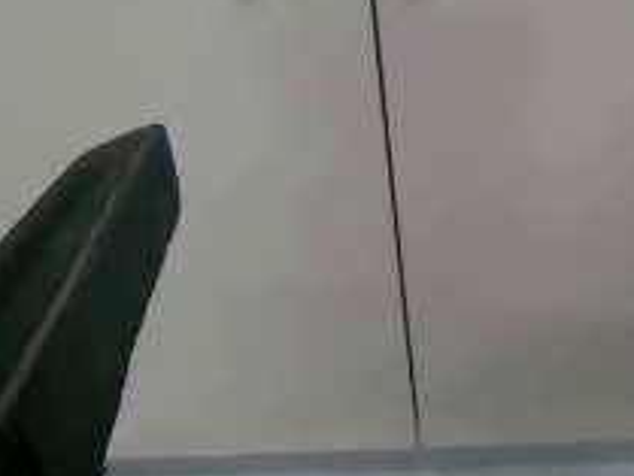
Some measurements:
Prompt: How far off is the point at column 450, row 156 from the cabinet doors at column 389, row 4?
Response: 96 millimetres

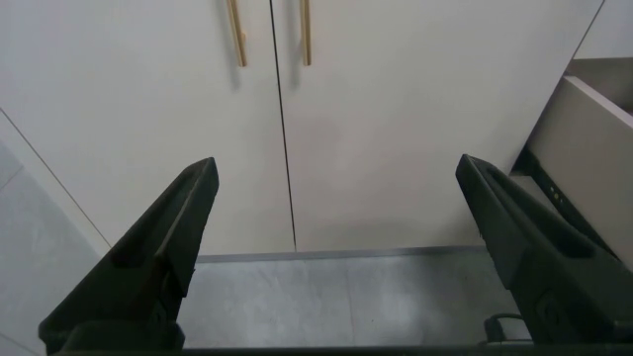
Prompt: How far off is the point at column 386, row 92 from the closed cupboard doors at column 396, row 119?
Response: 47 millimetres

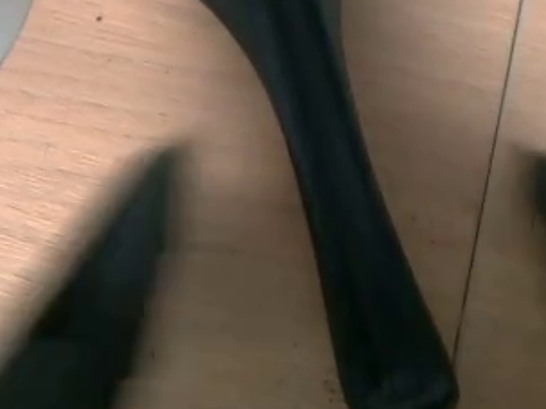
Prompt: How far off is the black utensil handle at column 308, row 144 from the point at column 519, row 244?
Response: 55 millimetres

